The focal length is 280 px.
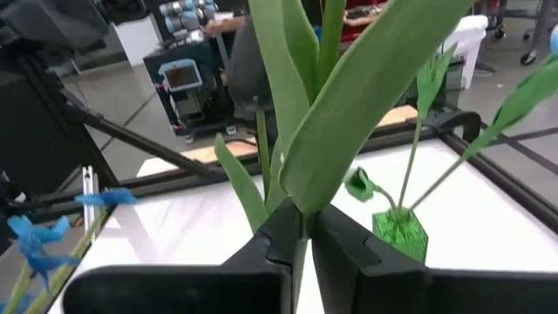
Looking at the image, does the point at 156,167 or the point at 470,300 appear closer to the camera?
the point at 470,300

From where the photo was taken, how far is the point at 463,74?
2.513 meters

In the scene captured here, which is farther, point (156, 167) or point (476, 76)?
point (476, 76)

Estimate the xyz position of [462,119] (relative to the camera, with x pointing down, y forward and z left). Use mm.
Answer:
(-82, 578, -377)

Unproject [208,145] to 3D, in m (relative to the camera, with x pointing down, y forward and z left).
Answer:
(-0.118, 2.500, 0.638)

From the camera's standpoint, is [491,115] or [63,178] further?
[63,178]

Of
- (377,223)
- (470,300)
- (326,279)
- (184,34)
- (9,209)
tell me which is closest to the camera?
(470,300)

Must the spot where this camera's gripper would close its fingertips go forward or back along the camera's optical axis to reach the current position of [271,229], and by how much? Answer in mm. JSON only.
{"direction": "back", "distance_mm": 35}

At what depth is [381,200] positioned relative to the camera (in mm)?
479

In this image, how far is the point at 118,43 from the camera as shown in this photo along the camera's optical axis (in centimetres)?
475.3

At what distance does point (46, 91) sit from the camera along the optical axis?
0.480 m

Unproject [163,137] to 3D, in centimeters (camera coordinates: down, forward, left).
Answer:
(-21.2, 281.1, 117.4)

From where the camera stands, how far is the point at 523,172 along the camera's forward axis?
5.362 ft

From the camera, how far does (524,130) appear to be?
194.5cm

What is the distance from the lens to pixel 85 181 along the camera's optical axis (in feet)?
1.827

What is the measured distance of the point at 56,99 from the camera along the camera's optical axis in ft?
1.607

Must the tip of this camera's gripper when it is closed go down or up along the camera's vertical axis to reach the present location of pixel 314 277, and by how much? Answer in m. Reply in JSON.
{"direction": "down", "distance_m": 0.143}

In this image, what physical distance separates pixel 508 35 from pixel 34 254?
4.902 meters

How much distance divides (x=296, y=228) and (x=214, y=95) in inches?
111.71

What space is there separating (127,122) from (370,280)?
389.1 cm

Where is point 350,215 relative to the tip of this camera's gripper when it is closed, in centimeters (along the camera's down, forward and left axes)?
(7.5, 35.4, -10.5)

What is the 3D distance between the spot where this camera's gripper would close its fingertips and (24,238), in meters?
0.149

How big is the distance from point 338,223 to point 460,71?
244.8 centimetres

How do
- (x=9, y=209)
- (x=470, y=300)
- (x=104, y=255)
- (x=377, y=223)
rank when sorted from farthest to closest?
(x=9, y=209) > (x=104, y=255) > (x=377, y=223) > (x=470, y=300)

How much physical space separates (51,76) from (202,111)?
7.380 ft

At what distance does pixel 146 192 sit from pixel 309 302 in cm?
43.7

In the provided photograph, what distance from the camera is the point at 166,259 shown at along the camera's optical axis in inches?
17.94
